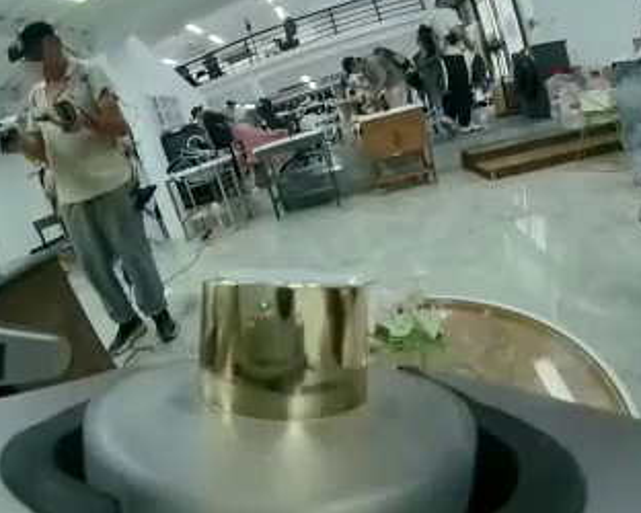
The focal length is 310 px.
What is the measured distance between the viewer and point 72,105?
859 millimetres

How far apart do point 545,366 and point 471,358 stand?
0.111 m

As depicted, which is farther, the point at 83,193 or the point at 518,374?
the point at 83,193

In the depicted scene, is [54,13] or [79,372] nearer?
[79,372]

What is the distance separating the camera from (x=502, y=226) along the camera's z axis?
169.2 cm

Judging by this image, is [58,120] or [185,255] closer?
[58,120]

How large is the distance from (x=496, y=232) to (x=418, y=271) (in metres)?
0.564

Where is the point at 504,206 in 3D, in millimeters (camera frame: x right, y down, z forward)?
(1241, -308, 1925)

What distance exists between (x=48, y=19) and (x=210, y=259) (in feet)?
9.871

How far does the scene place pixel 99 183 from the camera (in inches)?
47.00

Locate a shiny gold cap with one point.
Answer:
[284, 345]

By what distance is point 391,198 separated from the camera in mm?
2735

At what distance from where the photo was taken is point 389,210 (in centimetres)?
244.6

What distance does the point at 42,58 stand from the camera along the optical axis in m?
0.839

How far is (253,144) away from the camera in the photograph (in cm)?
340.7

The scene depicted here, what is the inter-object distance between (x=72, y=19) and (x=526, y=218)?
4.436 metres

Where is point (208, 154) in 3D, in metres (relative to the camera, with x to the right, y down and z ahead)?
(-1.149, -1.038, 2.915)

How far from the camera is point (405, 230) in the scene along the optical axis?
6.640 feet
